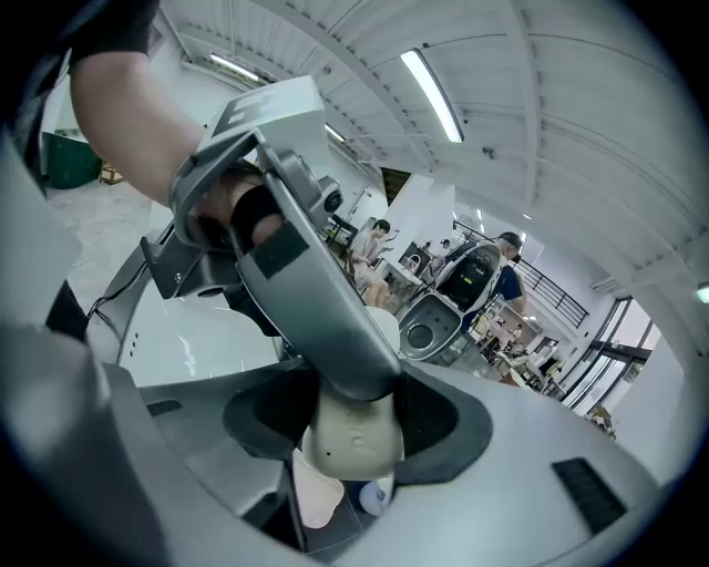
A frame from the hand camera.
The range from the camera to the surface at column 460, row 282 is 994 mm.
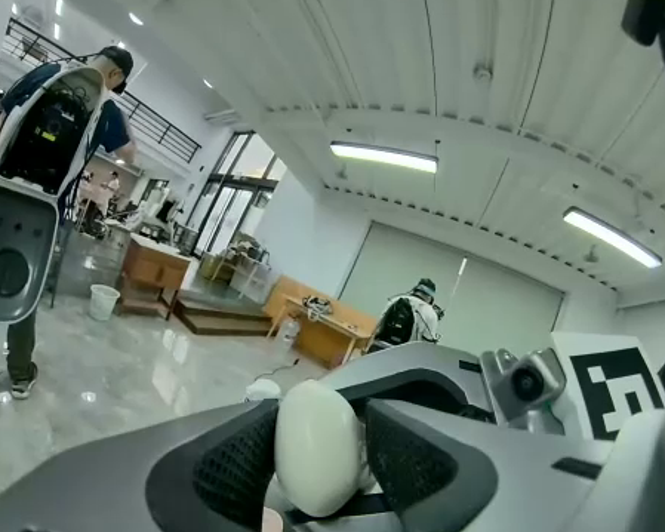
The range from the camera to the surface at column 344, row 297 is 3891 mm.
